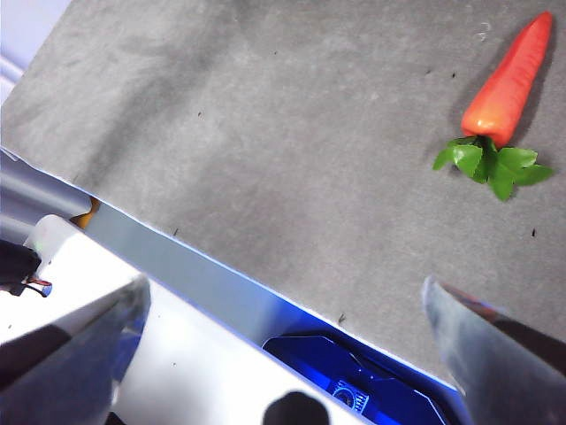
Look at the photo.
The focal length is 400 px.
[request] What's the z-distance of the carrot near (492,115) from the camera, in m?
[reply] about 0.308 m
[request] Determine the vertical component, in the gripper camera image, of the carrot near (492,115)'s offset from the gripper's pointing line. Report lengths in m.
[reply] 0.029 m up
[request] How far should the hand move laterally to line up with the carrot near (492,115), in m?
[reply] 0.156 m to the right
